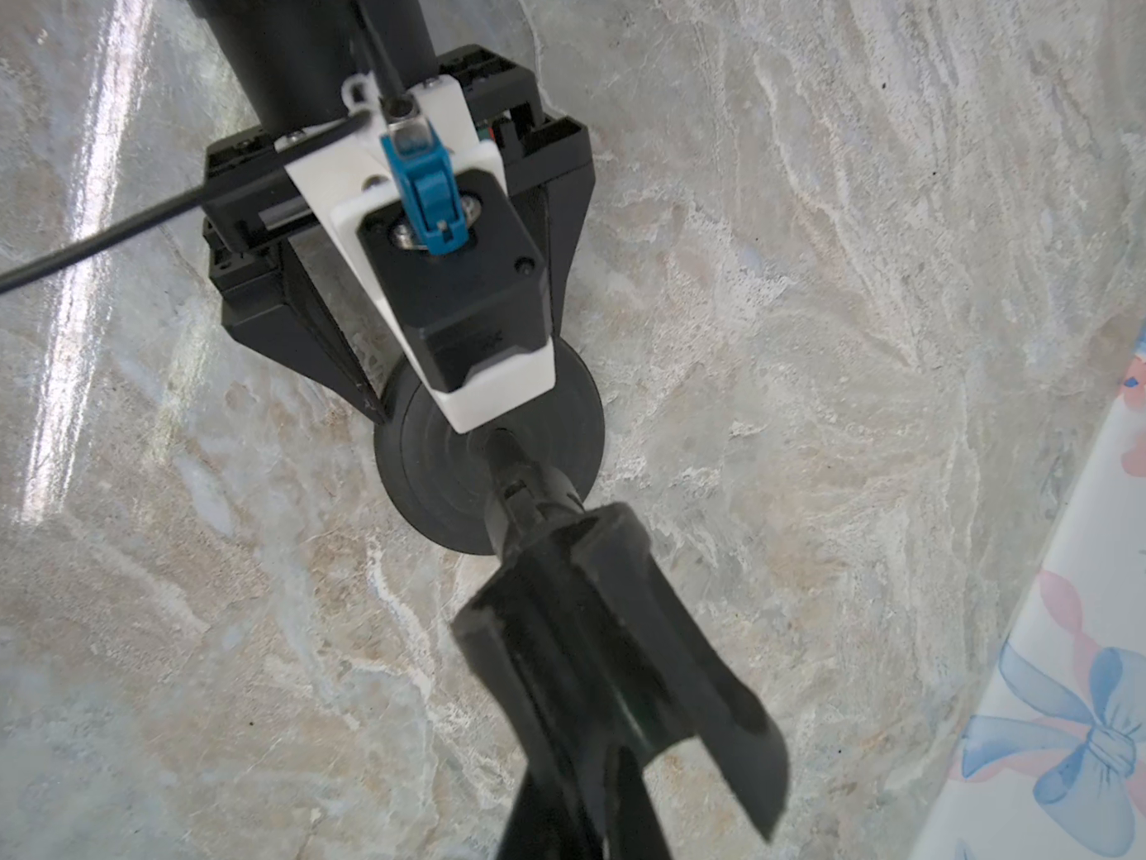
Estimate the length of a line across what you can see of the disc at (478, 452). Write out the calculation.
Physical span ~ 11.2 cm
Edges: (377, 466), (603, 435)
Span in pixels = sqrt((603 - 377)**2 + (466 - 435)**2) = 228 px
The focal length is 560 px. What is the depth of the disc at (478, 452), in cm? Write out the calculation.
Depth = focal length * physical span / span in pixels = 560 * 11.2 / 228 = 27.5 cm
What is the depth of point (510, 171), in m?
0.179
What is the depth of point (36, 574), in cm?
23.3
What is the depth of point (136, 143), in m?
0.211
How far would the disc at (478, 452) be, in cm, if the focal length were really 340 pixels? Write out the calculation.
Depth = focal length * physical span / span in pixels = 340 * 11.2 / 228 = 16.7 cm
